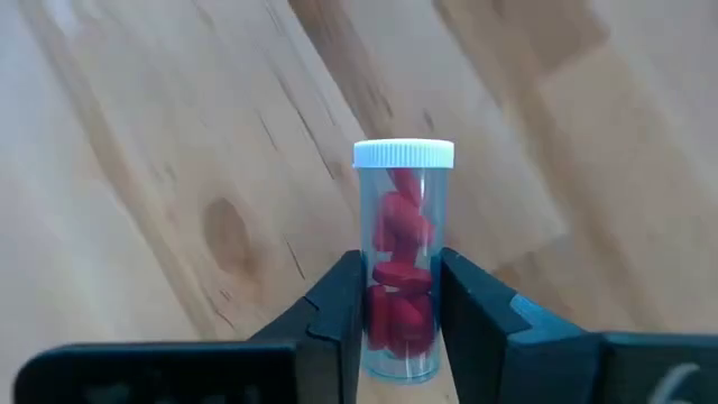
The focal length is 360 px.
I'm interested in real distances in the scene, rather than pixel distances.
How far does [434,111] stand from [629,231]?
0.077 m

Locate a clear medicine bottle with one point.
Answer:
[402, 260]

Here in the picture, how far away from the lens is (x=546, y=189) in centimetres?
12.4

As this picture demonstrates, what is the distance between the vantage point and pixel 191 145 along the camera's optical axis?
0.141 m

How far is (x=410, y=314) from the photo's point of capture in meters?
0.090

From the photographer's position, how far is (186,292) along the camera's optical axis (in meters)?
0.141

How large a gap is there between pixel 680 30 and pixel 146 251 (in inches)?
8.15

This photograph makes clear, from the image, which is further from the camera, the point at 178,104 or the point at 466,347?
the point at 178,104

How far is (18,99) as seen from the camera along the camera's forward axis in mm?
152

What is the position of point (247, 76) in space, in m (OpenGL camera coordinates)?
(-0.045, 0.048, -0.138)

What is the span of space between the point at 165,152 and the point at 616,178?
16.5 cm

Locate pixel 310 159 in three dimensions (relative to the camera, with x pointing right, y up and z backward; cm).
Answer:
(-2.1, 1.6, -13.5)

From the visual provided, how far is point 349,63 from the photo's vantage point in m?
0.133

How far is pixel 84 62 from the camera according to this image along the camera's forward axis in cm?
14.8

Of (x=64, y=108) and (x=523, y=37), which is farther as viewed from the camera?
(x=64, y=108)

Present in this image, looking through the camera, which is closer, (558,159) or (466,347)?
(466,347)

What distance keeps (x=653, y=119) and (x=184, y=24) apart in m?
0.174

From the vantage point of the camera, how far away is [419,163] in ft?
0.292
